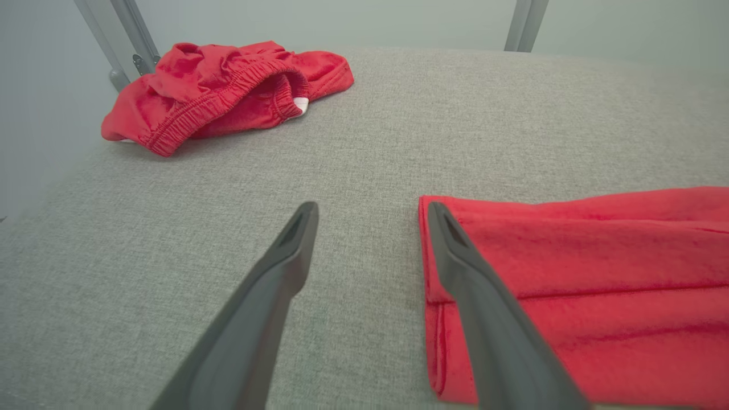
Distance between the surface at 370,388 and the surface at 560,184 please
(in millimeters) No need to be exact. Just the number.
169
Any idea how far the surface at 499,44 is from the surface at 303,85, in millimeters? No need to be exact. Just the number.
557
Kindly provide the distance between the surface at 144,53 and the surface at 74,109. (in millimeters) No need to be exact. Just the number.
224
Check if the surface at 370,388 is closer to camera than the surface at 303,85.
yep
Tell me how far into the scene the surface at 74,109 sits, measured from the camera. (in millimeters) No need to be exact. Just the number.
571
